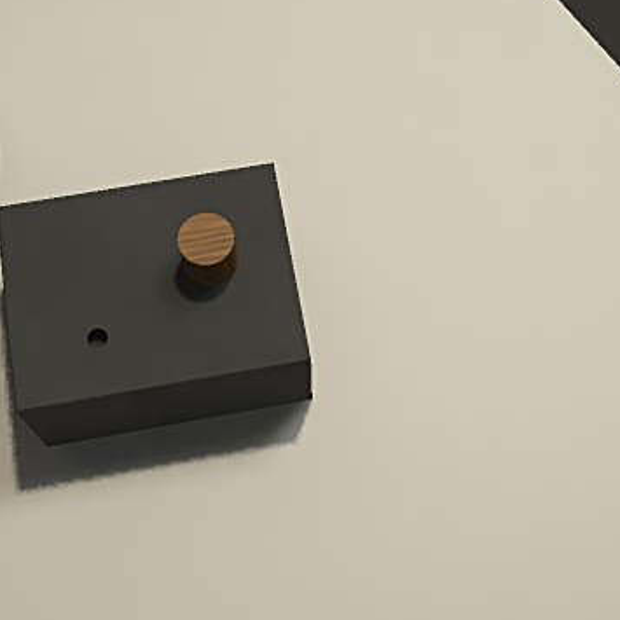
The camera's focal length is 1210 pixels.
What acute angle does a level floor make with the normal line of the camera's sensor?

70°.

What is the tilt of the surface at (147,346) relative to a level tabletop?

0°.

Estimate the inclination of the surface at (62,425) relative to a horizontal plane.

90°.

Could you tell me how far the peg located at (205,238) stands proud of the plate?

2 cm.

